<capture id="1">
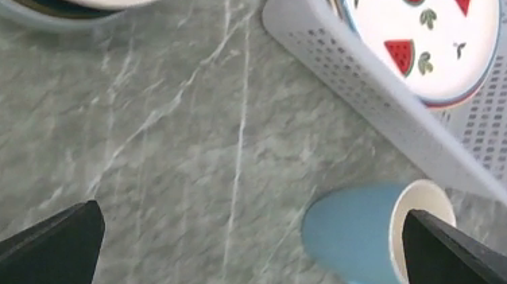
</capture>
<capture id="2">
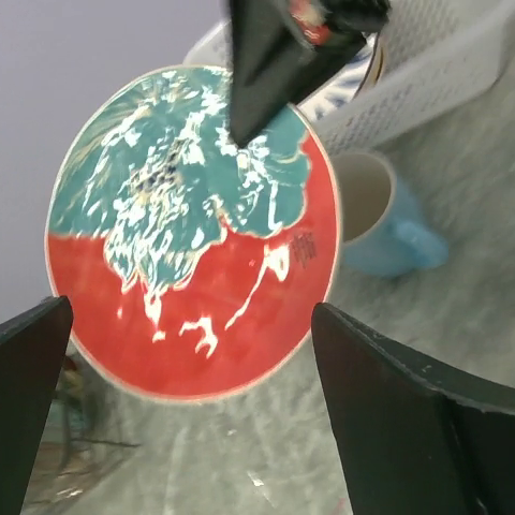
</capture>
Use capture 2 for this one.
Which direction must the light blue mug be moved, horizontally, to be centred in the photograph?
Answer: left
